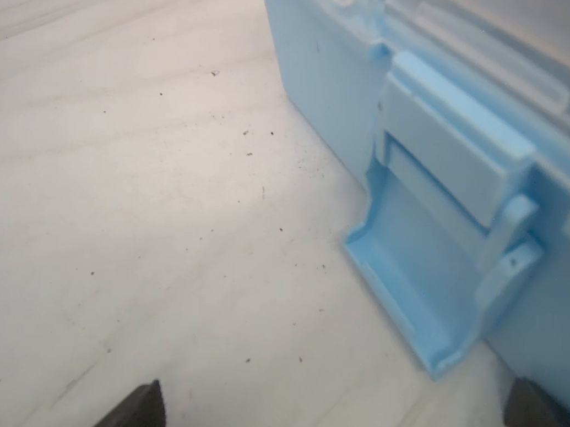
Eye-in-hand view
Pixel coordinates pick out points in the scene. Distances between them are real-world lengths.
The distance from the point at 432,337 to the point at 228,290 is 6.7 cm.
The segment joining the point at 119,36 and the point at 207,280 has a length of 18.6 cm.
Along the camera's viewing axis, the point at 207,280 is 13.4 cm out.
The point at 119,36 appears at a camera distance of 24.7 cm.
